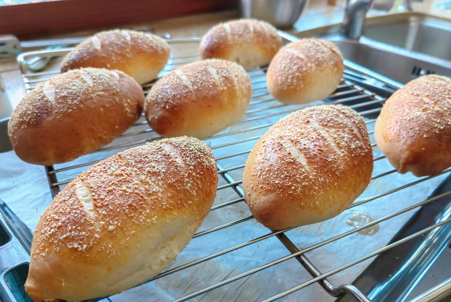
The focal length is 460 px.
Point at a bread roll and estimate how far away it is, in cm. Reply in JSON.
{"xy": [74, 115], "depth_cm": 37.5}
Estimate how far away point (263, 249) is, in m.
0.351
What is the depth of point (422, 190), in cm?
39.3
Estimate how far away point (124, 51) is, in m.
0.476
